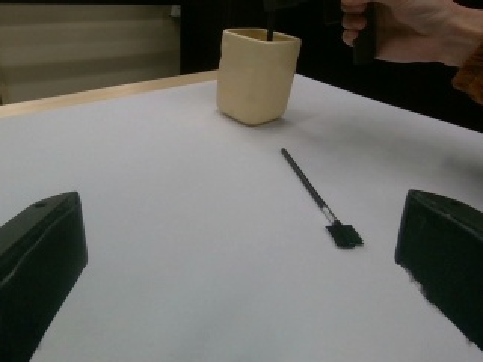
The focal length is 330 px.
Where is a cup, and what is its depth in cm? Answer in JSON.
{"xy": [258, 62], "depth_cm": 39.4}
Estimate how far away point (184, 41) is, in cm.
142.0
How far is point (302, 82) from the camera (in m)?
0.651
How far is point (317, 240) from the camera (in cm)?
26.9
